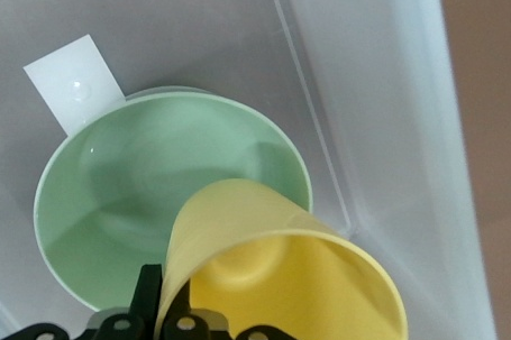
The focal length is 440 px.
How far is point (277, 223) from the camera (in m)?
0.133
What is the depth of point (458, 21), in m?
0.223
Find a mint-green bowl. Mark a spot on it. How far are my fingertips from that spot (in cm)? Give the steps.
Where the fingertips would meet: pixel (164, 290), depth ~ 16.4 cm
Mint-green bowl: pixel (155, 189), depth ~ 23.4 cm
Ahead = object depth - fingertip depth = 23.4 - 16.4 = 7.0 cm
Right of the fingertips ~ -0.9 cm
Down from the fingertips ~ -2.8 cm
Distance = sqrt(ahead**2 + right**2 + down**2) = sqrt(7.0**2 + (-0.9)**2 + (-2.8)**2) = 7.6 cm
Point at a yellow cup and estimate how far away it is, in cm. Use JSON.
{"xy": [301, 290], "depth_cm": 19.1}
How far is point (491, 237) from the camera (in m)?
0.281
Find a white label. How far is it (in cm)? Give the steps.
Position in the image: (70, 82)
Edge pixels: (56, 50), (95, 117)
Size in pixels = sqrt((95 - 56)**2 + (117 - 50)**2) = 78 px
Physical size ~ 3.7 cm
Distance from the camera = focal length * physical size / size in pixels = 440 * 3.7 / 78 = 20.9 cm
